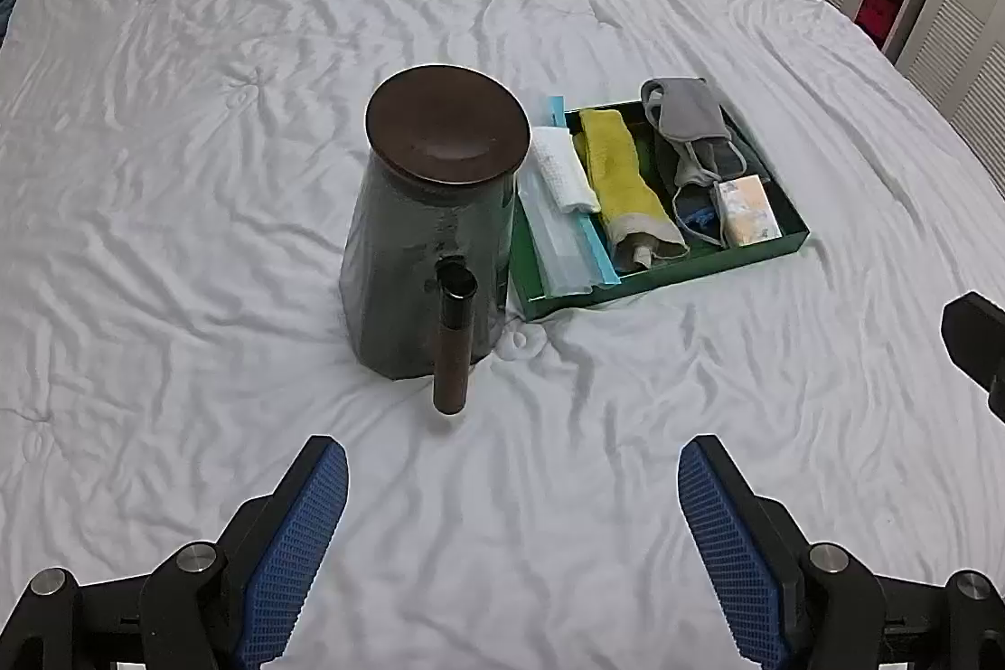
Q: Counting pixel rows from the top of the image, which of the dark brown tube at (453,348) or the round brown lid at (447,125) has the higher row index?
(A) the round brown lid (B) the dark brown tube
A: B
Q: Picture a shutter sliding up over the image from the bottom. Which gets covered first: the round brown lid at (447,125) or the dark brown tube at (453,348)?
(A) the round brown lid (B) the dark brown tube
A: B
